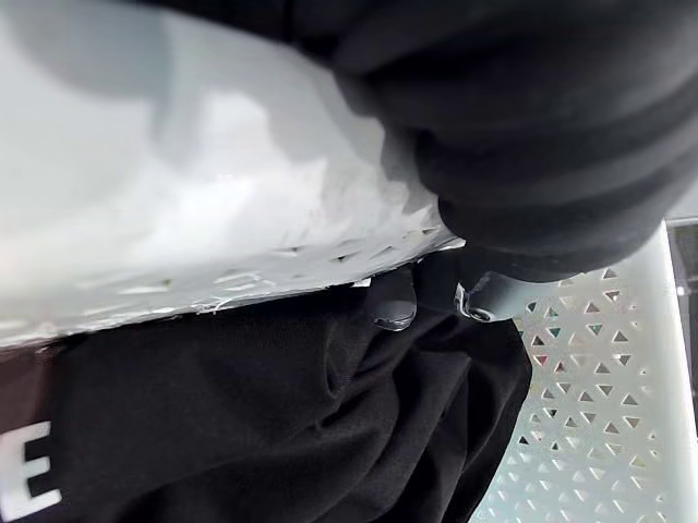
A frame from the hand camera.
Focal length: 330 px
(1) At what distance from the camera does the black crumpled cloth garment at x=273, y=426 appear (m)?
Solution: Roughly 0.089 m from the viewpoint.
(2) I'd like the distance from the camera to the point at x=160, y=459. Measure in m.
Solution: Roughly 0.077 m.
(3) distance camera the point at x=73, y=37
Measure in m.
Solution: Roughly 0.034 m from the viewpoint.
